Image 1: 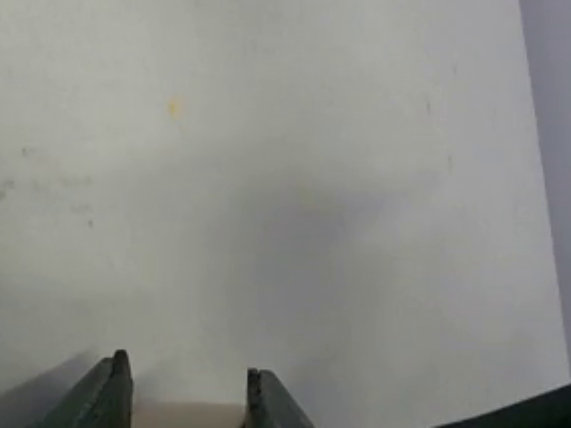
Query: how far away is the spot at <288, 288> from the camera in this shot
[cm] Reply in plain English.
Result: It's roughly 23.2 cm from the lens.
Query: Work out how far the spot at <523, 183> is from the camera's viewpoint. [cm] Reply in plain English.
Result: 56.6 cm.
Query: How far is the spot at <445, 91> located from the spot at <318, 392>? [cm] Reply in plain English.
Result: My estimate is 21.8 cm.
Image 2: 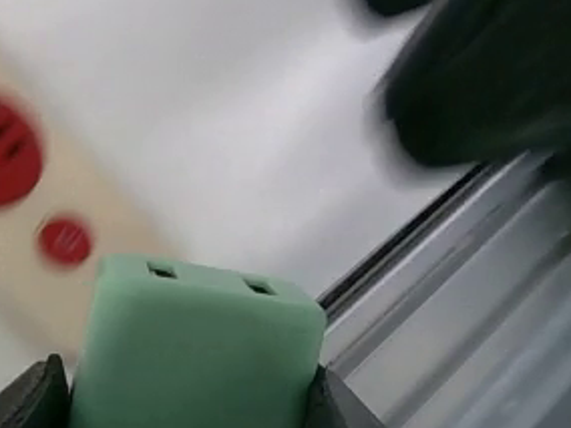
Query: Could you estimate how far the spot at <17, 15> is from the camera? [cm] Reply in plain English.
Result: Roughly 26.4 cm from the viewpoint.
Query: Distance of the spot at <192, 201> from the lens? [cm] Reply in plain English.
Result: It's about 27.8 cm away.
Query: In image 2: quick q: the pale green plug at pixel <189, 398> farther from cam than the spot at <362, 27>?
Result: No
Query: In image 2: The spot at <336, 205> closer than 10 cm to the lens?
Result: No
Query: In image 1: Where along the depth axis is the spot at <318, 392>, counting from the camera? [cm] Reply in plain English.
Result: That's 24.0 cm.
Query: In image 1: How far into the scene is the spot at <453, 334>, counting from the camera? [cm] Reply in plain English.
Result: Approximately 37.5 cm.
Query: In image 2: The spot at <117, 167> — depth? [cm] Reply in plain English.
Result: The spot at <117, 167> sits about 26.9 cm away.
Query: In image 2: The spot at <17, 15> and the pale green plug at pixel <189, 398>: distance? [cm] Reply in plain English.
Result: 18.4 cm or so.
